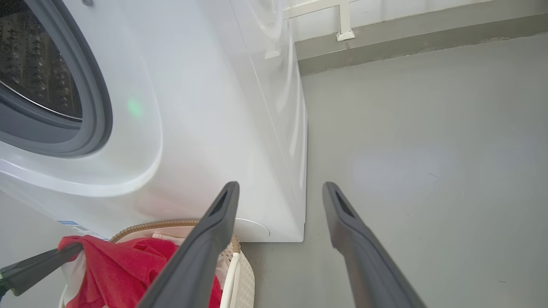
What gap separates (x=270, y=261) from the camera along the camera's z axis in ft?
1.330

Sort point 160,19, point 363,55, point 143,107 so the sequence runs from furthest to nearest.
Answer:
point 363,55 → point 143,107 → point 160,19

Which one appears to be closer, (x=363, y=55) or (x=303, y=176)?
(x=303, y=176)

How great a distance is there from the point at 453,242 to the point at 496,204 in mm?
114

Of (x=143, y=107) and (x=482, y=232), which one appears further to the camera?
(x=482, y=232)

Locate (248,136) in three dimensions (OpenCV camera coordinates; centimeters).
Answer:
(-2.5, -1.8, 21.2)

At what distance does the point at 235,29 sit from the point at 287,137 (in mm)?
188

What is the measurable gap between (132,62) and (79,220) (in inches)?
18.46

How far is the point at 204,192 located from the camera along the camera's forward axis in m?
0.301

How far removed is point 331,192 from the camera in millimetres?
92

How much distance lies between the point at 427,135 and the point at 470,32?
514 millimetres

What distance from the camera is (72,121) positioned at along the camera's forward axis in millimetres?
349

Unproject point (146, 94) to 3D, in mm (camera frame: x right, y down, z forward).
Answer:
(-126, -59, 204)

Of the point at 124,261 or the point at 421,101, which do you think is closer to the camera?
the point at 124,261

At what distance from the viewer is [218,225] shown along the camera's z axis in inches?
3.01

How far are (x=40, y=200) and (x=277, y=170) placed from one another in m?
0.506

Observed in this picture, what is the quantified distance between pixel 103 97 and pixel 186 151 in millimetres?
103

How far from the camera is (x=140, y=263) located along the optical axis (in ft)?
0.931

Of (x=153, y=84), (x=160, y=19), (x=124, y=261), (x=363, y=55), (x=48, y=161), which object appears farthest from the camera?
(x=363, y=55)

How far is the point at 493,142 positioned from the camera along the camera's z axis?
43.5 centimetres

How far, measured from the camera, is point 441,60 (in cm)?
68.3

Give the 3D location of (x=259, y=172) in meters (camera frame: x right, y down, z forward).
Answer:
(-0.017, 0.022, 0.253)

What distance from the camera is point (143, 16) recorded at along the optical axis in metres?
0.143
